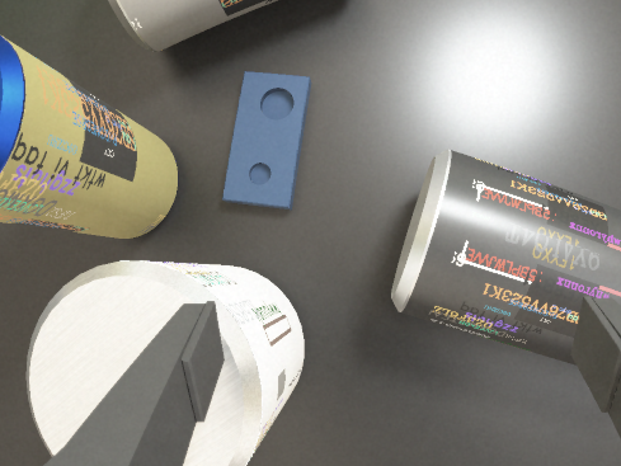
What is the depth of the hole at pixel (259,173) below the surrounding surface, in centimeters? 0.4
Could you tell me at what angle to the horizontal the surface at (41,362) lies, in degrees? 0
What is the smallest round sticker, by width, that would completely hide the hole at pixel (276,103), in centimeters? 1.5
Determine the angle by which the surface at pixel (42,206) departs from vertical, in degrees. 0
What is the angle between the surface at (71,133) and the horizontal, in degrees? 90
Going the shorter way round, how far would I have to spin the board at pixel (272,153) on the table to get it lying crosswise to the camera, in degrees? 82
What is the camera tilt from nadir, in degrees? 7
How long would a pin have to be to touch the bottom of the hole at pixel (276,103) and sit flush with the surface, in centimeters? 0.5
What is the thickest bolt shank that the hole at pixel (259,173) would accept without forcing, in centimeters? 1.0
